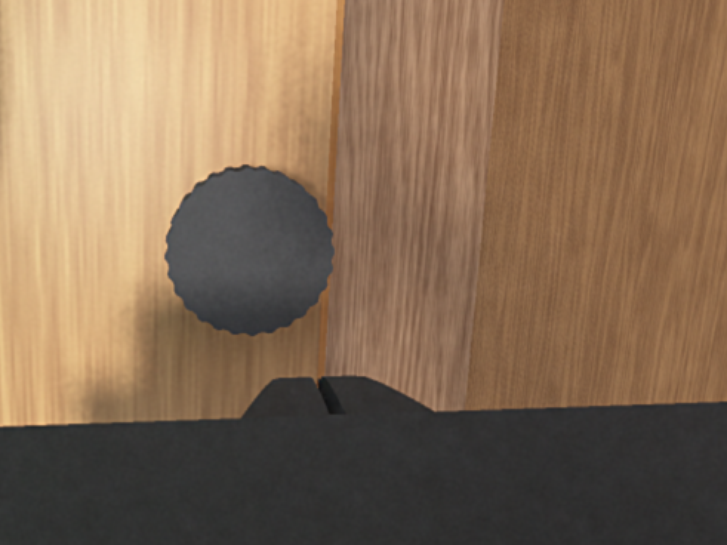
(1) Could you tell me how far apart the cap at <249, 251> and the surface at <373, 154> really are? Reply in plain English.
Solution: The cap at <249, 251> and the surface at <373, 154> sit about 780 mm from each other.
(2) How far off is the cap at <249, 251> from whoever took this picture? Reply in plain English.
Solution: Seen from the camera, the cap at <249, 251> lies at a depth of 134 mm.
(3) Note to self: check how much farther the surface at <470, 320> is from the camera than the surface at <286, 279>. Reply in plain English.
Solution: The surface at <470, 320> sits deeper in the scene than the surface at <286, 279>, by 838 mm.
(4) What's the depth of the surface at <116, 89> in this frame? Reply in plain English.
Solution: The surface at <116, 89> sits 136 mm from the camera.
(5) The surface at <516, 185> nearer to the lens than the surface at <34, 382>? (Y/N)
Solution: N
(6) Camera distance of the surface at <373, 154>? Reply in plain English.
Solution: The surface at <373, 154> has a depth from the camera of 899 mm.
